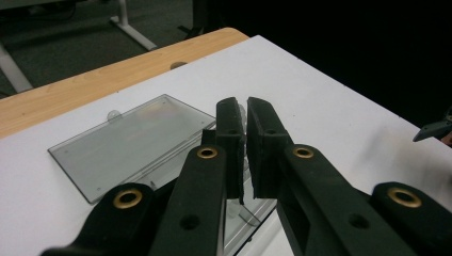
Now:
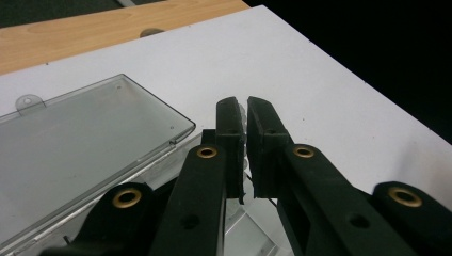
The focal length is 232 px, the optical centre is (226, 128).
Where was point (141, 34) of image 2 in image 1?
[171, 67]
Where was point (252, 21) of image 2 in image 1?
[251, 48]
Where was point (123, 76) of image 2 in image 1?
[165, 95]
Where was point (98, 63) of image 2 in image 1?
[148, 88]
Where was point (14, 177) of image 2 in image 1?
[114, 157]
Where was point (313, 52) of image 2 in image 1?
[301, 67]
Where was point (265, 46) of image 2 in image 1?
[263, 66]
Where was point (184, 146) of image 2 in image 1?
hidden
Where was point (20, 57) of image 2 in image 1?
[98, 89]
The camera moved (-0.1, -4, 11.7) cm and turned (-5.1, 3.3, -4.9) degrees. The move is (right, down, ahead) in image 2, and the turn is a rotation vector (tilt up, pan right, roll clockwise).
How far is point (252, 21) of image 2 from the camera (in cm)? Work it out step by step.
Match in image 1: (251, 48)
Lens distortion: small
Corrected for the turn = (251, 48) rotated by (5.1, -3.3, 4.9) degrees = (246, 27)
Parallax in x = 246 - 252 = -6 px, too small to triangulate
Depth by eye ≈ 42.8 cm
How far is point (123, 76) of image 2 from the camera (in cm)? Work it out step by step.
Match in image 1: (165, 95)
Lens distortion: small
Corrected for the turn = (165, 95) rotated by (5.1, -3.3, 4.9) degrees = (153, 67)
Parallax in x = 153 - 123 = 30 px
Pixels from centre = 153 - 226 = -73 px
Depth = (focal length * move right - pixels from centre * move ahead) / parallax = (232 * (-0.1) - (-73) * 11.7) / 30 = (-23.2 - (-854.1)) / 30 = 830.9 / 30 = 27.7 cm
